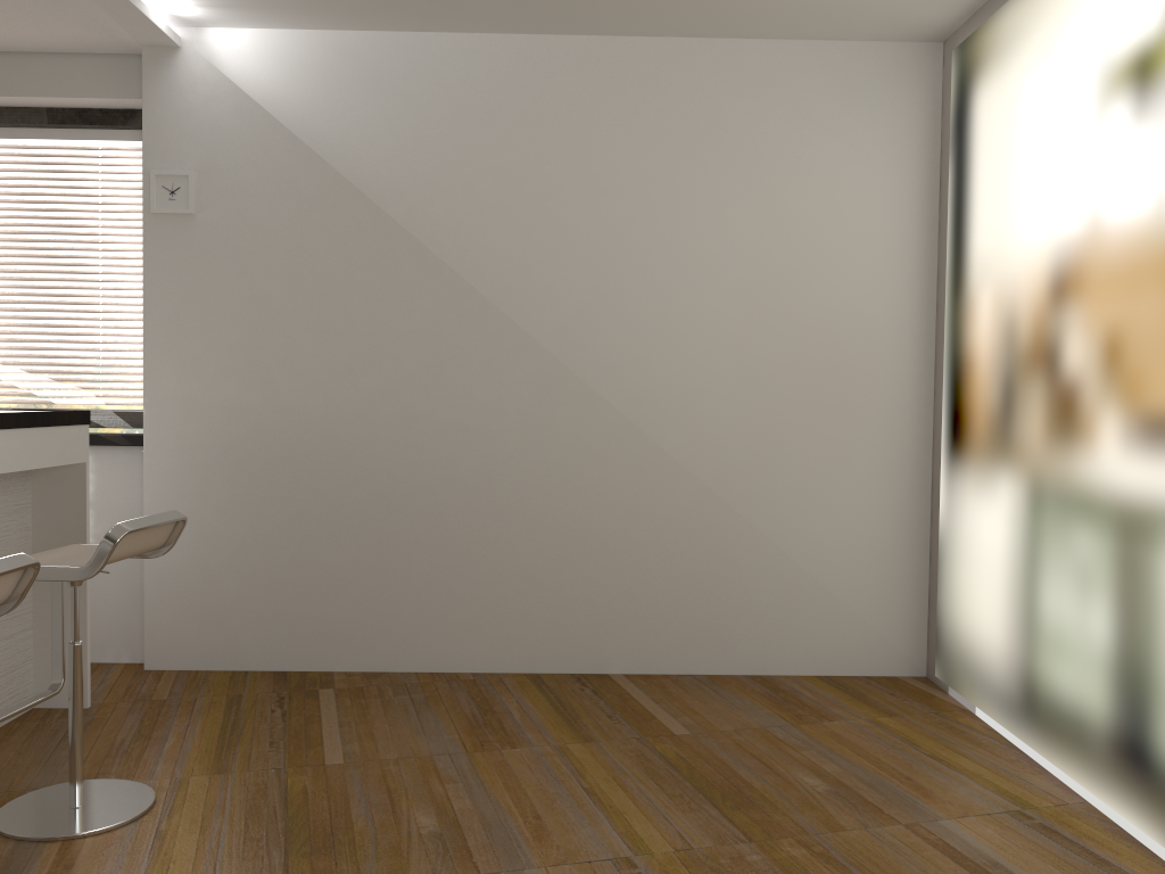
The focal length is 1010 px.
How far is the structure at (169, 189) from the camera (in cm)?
428.8
